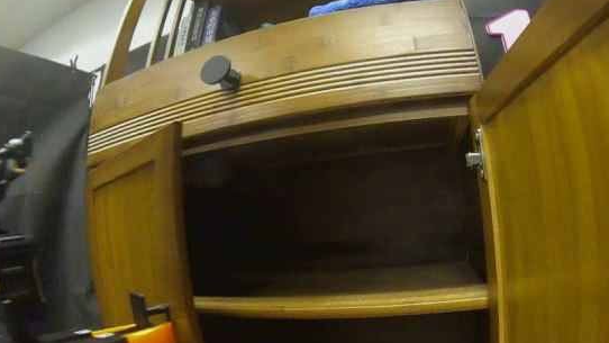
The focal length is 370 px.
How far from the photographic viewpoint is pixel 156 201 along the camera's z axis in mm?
359

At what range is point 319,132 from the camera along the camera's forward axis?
1.358 ft

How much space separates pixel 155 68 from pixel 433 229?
601 millimetres

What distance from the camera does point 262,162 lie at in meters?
0.65

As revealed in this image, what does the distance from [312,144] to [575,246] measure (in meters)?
0.39

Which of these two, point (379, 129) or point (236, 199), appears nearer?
point (379, 129)

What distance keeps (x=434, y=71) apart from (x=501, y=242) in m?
0.21

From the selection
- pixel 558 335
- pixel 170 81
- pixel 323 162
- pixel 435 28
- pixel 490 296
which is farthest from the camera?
pixel 323 162

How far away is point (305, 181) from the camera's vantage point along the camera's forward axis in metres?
0.77

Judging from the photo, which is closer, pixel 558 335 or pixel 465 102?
pixel 558 335

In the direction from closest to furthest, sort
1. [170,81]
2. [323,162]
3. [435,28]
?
[435,28]
[170,81]
[323,162]

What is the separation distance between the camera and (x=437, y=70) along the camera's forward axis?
1.166 feet

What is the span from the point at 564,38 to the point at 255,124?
0.34 metres

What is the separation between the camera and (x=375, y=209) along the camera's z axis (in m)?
0.70

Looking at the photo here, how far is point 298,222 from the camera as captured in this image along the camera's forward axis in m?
0.76

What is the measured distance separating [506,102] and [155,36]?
0.77 metres

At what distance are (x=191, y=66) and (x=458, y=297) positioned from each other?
48.5cm

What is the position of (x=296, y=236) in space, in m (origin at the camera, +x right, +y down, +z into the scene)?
(-0.020, 0.156, 0.755)

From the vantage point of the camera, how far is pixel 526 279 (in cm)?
21.8

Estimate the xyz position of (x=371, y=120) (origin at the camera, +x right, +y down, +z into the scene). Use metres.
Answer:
(0.071, -0.064, 0.384)

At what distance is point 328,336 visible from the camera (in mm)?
717

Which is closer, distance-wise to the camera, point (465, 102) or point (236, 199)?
point (465, 102)

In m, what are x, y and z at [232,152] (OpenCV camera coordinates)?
(-0.101, -0.031, 0.490)
